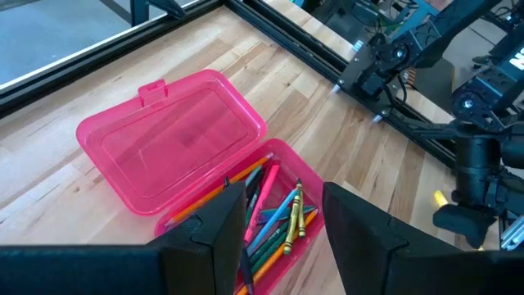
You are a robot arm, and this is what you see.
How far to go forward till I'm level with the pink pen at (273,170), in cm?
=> 26.5
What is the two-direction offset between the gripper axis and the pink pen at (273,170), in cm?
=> 0.4 right, then 10.9 down
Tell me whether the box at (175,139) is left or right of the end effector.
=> left
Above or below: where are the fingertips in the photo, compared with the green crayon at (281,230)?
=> above
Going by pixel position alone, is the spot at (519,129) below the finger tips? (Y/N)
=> N
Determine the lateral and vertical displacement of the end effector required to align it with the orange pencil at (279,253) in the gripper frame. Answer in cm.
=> 0.9 right, then 17.9 down
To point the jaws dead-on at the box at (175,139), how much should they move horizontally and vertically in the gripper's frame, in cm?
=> 13.7 left, then 6.1 down
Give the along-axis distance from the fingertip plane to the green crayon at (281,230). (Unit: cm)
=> 19.9
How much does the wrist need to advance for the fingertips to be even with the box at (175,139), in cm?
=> 26.5
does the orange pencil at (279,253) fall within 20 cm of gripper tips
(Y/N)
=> N
